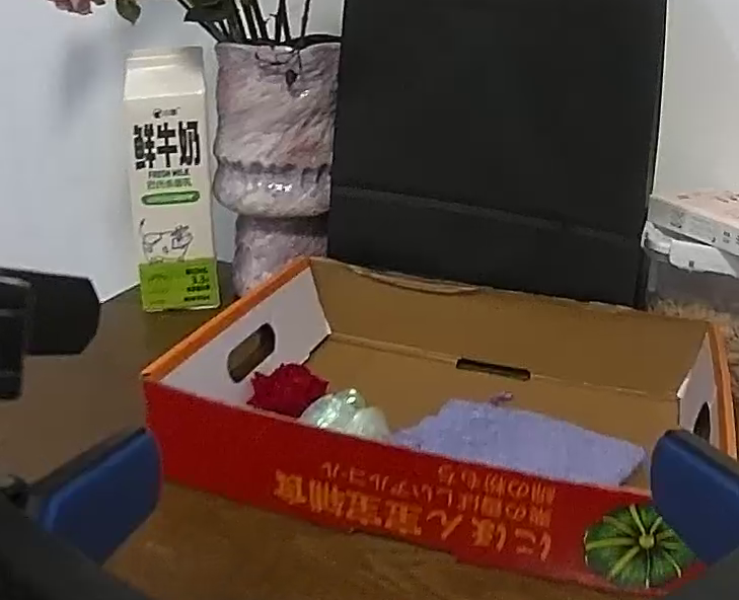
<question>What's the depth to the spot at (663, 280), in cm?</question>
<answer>53.7 centimeters.</answer>
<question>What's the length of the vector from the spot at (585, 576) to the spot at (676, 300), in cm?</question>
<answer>25.6 centimeters.</answer>
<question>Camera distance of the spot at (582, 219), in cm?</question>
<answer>53.1 centimeters.</answer>
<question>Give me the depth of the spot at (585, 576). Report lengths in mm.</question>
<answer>362 millimeters.</answer>
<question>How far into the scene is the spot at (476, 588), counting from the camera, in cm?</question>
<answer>37.0 centimeters.</answer>
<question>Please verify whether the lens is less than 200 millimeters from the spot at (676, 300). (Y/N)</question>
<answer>N.</answer>
